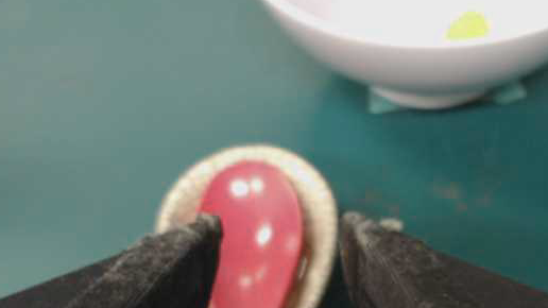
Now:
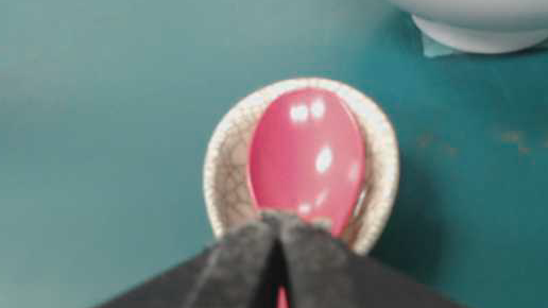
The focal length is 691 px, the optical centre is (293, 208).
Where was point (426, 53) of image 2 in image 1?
[372, 110]
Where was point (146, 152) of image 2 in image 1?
[107, 217]
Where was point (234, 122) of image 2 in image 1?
[184, 192]
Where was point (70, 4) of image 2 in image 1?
[36, 68]
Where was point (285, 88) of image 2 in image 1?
[231, 160]
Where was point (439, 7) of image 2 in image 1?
[373, 78]
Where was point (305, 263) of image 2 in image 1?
on the gripper
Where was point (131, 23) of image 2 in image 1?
[94, 87]
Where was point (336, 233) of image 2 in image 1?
[278, 301]
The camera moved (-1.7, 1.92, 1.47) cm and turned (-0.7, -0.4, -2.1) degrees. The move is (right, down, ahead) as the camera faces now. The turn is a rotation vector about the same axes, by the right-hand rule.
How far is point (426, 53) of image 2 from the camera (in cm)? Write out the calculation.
Match in image 1: (372, 110)
Lens distortion: small
Corrected for the turn = (372, 110) rotated by (0.7, 0.4, 2.1) degrees = (381, 104)
Shift in y = 104 - 53 = 51 px
Pixels from centre = 104 - 208 = -104 px
Depth = (focal length * move down - pixels from centre * move ahead) / shift = (691 * 1.92 - (-104) * 1.47) / 51 = (1326.72 - (-152.88)) / 51 = 1479.6 / 51 = 29.0 cm
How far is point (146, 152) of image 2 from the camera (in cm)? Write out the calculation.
Match in image 1: (107, 217)
Lens distortion: small
Corrected for the turn = (107, 217) rotated by (0.7, 0.4, 2.1) degrees = (112, 202)
Shift in y = 202 - 152 = 50 px
Pixels from centre = 202 - 208 = -6 px
Depth = (focal length * move down - pixels from centre * move ahead) / shift = (691 * 1.92 - (-6) * 1.47) / 50 = (1326.72 - (-8.82)) / 50 = 1335.54 / 50 = 26.7 cm
